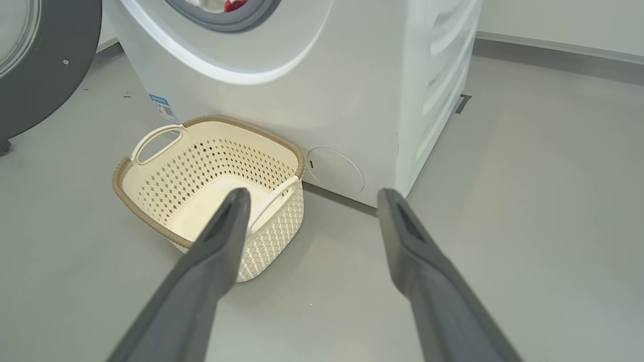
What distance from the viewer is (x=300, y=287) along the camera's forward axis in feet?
1.714

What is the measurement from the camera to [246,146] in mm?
624

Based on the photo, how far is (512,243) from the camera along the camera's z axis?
555 millimetres

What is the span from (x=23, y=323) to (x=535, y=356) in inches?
30.87

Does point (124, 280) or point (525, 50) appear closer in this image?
point (124, 280)

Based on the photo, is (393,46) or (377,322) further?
(377,322)

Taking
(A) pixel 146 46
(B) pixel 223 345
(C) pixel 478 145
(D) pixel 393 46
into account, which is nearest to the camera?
(D) pixel 393 46

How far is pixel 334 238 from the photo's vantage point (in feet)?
1.917

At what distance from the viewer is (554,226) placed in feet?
1.876

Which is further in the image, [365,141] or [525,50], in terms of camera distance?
[525,50]

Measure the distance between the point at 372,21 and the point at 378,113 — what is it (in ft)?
0.383

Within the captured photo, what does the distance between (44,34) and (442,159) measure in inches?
28.45

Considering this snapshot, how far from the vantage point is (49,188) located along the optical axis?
73.9 centimetres

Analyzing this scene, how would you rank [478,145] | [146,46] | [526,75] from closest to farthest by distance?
[146,46], [478,145], [526,75]

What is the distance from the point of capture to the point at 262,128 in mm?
587

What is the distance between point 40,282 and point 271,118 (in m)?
0.520

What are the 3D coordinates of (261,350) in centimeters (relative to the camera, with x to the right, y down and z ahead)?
(-8.7, 24.2, 45.7)

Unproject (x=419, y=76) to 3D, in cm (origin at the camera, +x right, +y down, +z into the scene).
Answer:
(12.4, -13.5, 43.6)

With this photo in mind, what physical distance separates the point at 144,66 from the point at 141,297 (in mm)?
440

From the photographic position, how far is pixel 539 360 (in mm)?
428

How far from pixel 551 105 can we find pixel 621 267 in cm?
43.2

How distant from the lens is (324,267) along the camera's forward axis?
547 millimetres

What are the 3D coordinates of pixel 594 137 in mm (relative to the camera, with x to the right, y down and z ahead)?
(572, -92, 717)
